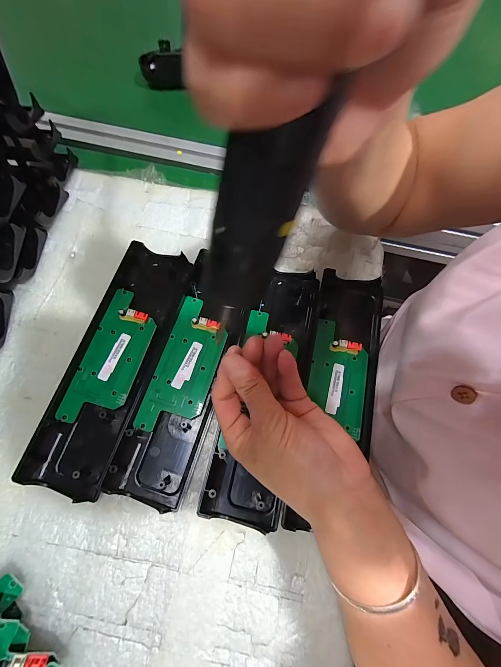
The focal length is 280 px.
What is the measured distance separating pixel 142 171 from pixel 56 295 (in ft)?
0.641

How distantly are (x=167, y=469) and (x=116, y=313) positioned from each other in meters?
0.161

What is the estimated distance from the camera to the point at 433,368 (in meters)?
0.171

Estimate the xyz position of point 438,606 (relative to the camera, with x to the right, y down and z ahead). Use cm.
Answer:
(11.6, 17.0, 16.0)

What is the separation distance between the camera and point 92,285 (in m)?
0.295

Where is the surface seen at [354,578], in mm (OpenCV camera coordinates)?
(59, 142, 147)

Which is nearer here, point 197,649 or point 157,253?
point 197,649

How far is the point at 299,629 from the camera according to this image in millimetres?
193

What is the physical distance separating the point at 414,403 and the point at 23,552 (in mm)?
325

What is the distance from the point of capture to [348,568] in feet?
0.482

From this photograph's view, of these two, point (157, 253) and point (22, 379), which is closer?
point (22, 379)

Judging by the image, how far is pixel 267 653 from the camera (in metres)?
0.187

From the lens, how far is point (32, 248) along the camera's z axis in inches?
11.51

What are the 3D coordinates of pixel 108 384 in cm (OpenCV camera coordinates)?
(-13.4, 5.0, 24.8)

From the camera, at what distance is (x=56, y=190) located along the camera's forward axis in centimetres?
32.8

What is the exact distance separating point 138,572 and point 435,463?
0.778 ft

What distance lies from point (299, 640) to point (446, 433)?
19.5 centimetres

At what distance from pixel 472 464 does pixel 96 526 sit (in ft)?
0.902

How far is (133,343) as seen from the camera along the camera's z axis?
0.267m

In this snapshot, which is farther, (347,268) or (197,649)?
(347,268)

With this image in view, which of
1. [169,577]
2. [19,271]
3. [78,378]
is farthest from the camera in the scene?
[19,271]

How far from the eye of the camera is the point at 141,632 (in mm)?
186

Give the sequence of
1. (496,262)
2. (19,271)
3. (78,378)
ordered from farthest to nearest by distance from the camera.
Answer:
(19,271) > (78,378) > (496,262)
